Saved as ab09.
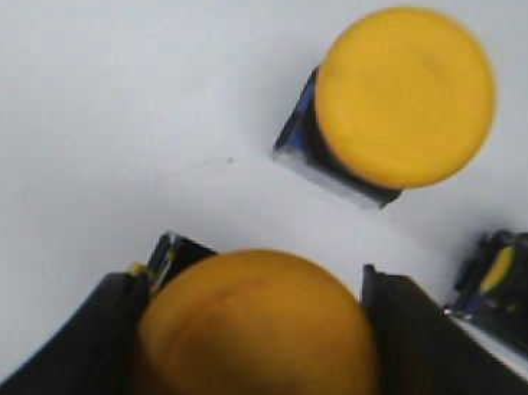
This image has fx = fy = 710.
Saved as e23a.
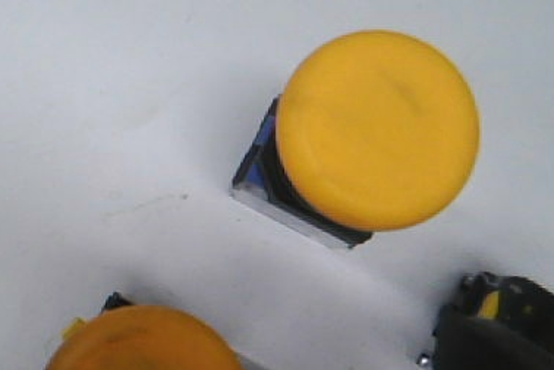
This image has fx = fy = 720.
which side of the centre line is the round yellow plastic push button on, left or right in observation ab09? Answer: Right.
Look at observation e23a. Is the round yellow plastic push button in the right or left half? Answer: Right.
